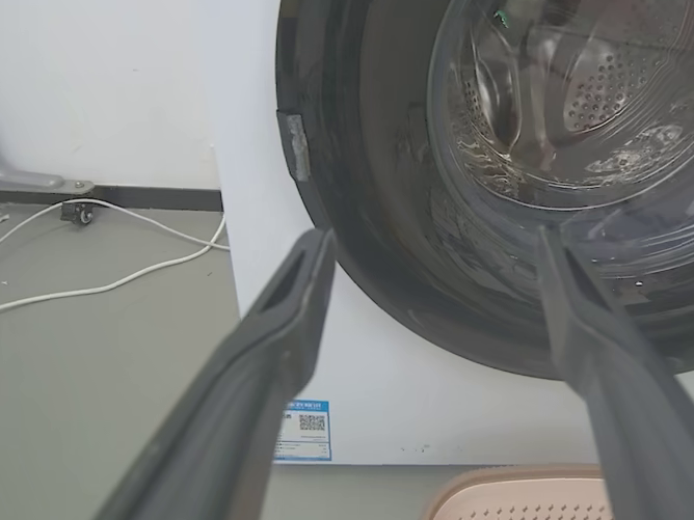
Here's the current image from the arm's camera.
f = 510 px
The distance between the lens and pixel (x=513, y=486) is 46.9 cm.
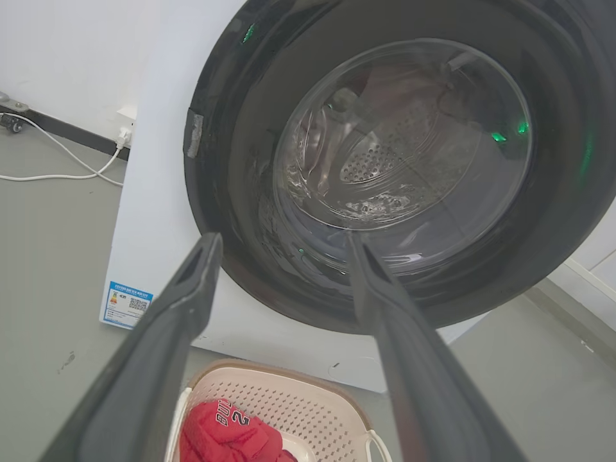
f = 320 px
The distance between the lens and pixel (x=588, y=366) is 128.0 cm.
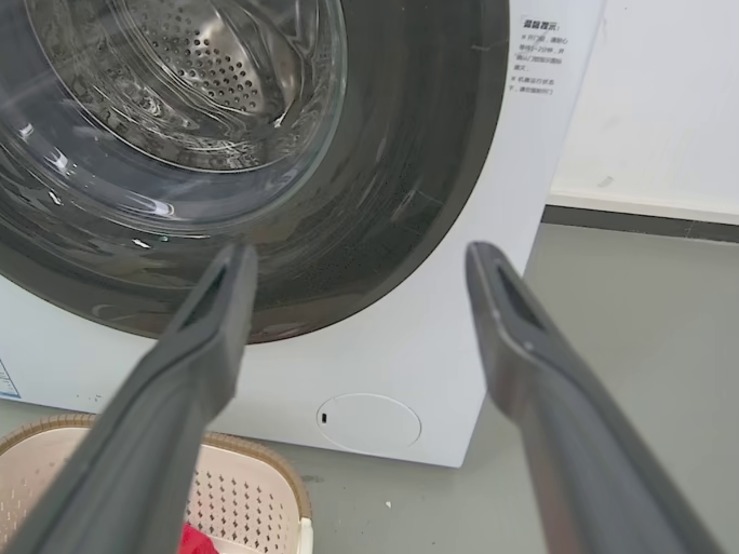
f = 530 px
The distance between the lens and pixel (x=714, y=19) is 81.3 cm.
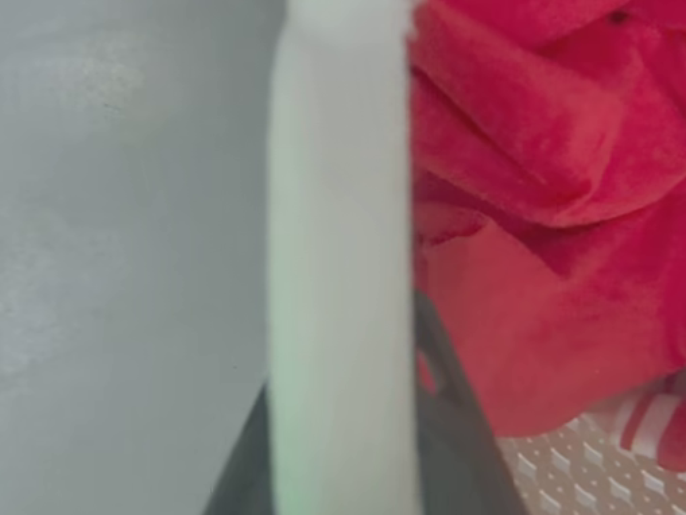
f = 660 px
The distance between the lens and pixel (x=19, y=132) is 20.3 cm.
